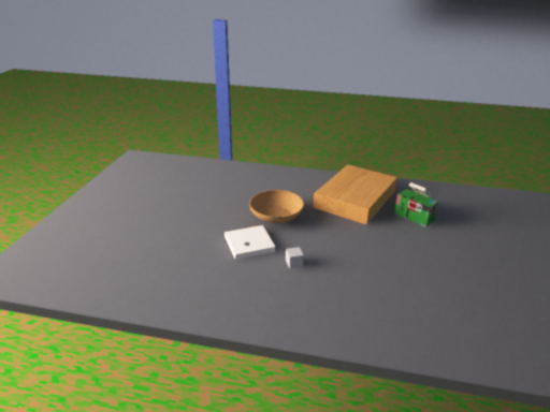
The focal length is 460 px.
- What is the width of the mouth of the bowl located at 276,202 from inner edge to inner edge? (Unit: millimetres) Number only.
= 136
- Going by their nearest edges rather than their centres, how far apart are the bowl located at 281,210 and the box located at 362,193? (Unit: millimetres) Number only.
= 41
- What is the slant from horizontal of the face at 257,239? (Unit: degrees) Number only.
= 0
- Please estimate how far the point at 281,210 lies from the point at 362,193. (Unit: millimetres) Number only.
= 220
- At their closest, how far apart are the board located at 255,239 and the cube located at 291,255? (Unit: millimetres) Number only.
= 40
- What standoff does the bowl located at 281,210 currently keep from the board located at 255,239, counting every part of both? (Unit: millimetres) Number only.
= 14
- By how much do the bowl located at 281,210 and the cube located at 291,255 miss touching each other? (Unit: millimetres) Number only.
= 118
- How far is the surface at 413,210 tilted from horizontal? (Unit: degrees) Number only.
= 90
